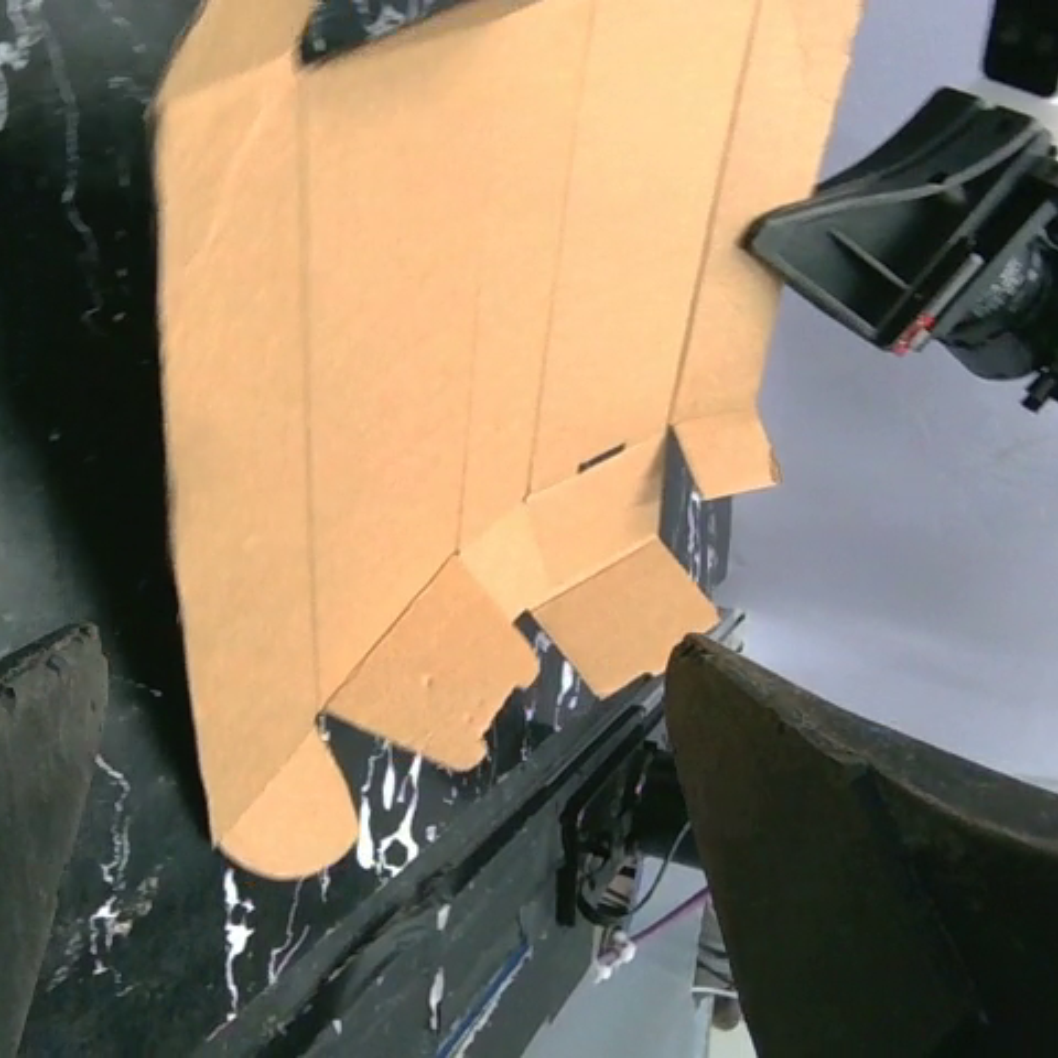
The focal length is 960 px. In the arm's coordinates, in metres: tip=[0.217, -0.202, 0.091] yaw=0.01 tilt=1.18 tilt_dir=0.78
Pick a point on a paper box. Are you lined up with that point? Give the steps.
Paper box: pixel (560, 265)
Going straight down, the gripper lands at: (35, 590)
Error right in the picture ~ 0.186 m
Error up in the picture ~ 0.078 m
Picture right, in the arm's axes = (cos(yaw), sin(yaw)) = (cos(0.01), sin(0.01)) = (1.000, 0.010)
Picture up, in the arm's axes = (-sin(yaw), cos(yaw)) = (-0.010, 1.000)
Move = error right * picture right + error up * picture up = 0.186 * (1.000, 0.010) + 0.078 * (-0.010, 1.000) = (0.185, 0.080) m
Target = tip + move = (0.217, -0.202) + (0.185, 0.080) = (0.402, -0.122) m
Length of the move = sqrt(0.185**2 + 0.080**2) = 0.202 m
Lined up (within 0.02 m)? 0.202 >= 0.02, so no
